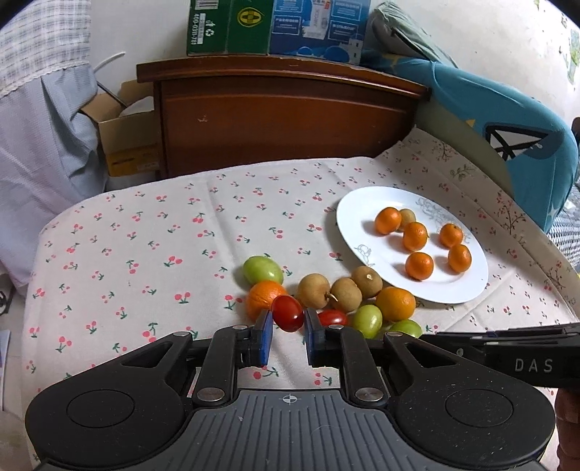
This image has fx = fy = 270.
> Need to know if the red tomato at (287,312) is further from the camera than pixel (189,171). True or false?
False
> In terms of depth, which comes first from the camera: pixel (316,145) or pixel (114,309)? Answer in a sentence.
It's pixel (114,309).
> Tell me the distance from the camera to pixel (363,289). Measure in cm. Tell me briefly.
22.5 cm from the camera.
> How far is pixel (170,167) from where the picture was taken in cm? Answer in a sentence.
I'd estimate 39.6 cm.
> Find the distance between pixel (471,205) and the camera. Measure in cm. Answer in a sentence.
I'd say 35.4 cm.
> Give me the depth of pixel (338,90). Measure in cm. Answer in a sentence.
It's about 37.8 cm away.
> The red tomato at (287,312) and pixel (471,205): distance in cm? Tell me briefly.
Straight line: 36.8 cm.
